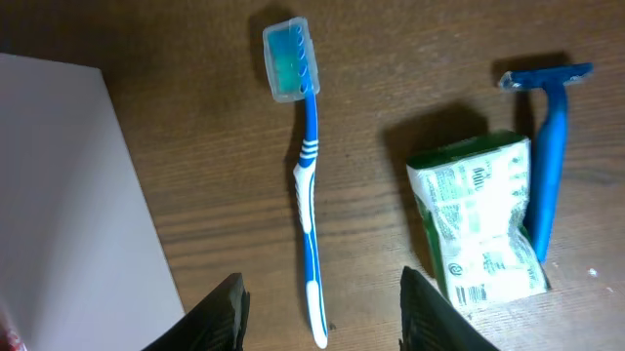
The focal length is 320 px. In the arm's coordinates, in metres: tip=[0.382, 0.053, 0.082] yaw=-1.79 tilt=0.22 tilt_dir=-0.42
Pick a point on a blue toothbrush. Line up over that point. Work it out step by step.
Blue toothbrush: pixel (308, 185)
Where the gripper would land: (303, 207)
Gap right in the picture ≈ 0.002 m
Gap up in the picture ≈ 0.012 m
Picture right, in the arm's axes = (cos(yaw), sin(yaw)) = (cos(-1.79), sin(-1.79)) = (-0.217, -0.976)
Picture up, in the arm's axes = (-sin(yaw), cos(yaw)) = (0.976, -0.217)
Move = gap right · picture right + gap up · picture up = 0.002 · (-0.217, -0.976) + 0.012 · (0.976, -0.217) = (0.011, -0.005) m
Goal = tip + move = (0.382, 0.053) + (0.011, -0.005) = (0.393, 0.048) m
Distance to move = √(0.011² + (-0.005)²) = 0.012 m
Lined up already (within 0.02 m)? 0.012 < 0.02, so yes
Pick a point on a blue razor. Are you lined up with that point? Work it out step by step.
Blue razor: pixel (546, 166)
Where the gripper would land: (303, 207)
Gap right in the picture ≈ 0.129 m
Gap up in the picture ≈ 0.024 m
Picture right, in the arm's axes = (cos(yaw), sin(yaw)) = (cos(-1.79), sin(-1.79)) = (-0.217, -0.976)
Picture up, in the arm's axes = (-sin(yaw), cos(yaw)) = (0.976, -0.217)
Move = gap right · picture right + gap up · picture up = 0.129 · (-0.217, -0.976) + 0.024 · (0.976, -0.217) = (-0.005, -0.131) m
Goal = tip + move = (0.382, 0.053) + (-0.005, -0.131) = (0.377, -0.078) m
Distance to move = √((-0.005)² + (-0.131)²) = 0.131 m
Lined up (within 0.02 m)? 0.131 ≥ 0.02, so no
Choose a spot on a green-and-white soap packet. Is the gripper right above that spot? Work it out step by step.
Green-and-white soap packet: pixel (479, 229)
Where the gripper would land: (303, 207)
Gap right in the picture ≈ 0.086 m
Gap up in the picture ≈ -0.006 m
Picture right, in the arm's axes = (cos(yaw), sin(yaw)) = (cos(-1.79), sin(-1.79)) = (-0.217, -0.976)
Picture up, in the arm's axes = (-sin(yaw), cos(yaw)) = (0.976, -0.217)
Move = gap right · picture right + gap up · picture up = 0.086 · (-0.217, -0.976) + (-0.006) · (0.976, -0.217) = (-0.025, -0.083) m
Goal = tip + move = (0.382, 0.053) + (-0.025, -0.083) = (0.357, -0.030) m
Distance to move = √((-0.025)² + (-0.083)²) = 0.087 m
Lined up (within 0.02 m)? 0.087 ≥ 0.02, so no
